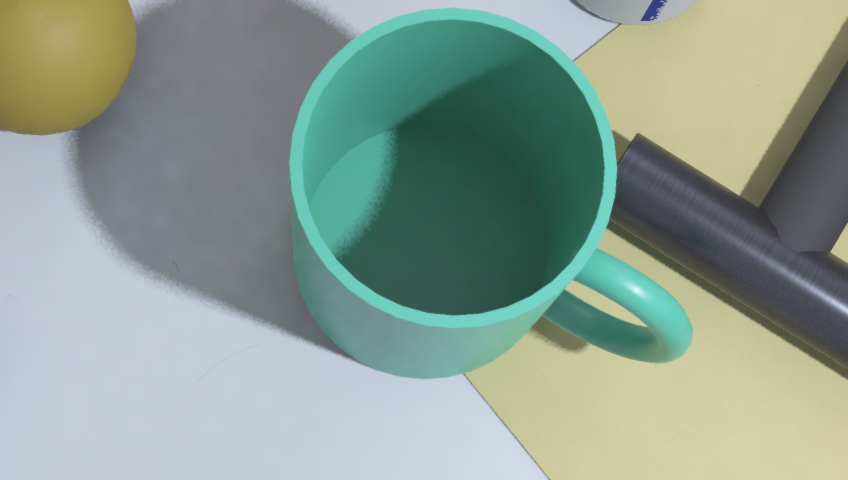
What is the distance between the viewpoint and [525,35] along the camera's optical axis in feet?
1.49

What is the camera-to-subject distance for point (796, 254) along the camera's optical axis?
21.12 inches

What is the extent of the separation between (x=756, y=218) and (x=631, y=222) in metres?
0.04

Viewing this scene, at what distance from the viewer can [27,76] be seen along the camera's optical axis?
0.51 metres

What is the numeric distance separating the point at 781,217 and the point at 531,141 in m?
0.08

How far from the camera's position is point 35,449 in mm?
540

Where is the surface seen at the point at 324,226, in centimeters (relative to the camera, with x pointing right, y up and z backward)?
(-3.0, 0.4, -55.2)

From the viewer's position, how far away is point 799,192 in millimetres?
542

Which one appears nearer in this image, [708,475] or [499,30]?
[499,30]

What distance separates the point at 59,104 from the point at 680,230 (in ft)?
0.59

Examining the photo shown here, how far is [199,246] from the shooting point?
0.55 m

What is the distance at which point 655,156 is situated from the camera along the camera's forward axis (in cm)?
54.1

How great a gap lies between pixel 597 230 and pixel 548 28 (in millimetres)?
141

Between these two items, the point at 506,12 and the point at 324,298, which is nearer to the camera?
the point at 324,298

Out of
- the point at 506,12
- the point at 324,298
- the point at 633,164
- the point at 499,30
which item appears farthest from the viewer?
the point at 506,12

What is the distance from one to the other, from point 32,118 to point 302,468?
12.8 centimetres

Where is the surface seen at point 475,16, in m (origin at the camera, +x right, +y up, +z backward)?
(0.013, 0.055, -0.455)

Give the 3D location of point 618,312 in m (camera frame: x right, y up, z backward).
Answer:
(0.059, -0.022, -0.556)

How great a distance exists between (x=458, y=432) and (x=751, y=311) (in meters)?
0.10

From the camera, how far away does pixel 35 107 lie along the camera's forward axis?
1.690ft

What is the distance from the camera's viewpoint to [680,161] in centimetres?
54.5

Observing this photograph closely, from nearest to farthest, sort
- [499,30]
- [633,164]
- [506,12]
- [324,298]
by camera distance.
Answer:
1. [499,30]
2. [324,298]
3. [633,164]
4. [506,12]

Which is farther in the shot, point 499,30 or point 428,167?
point 428,167
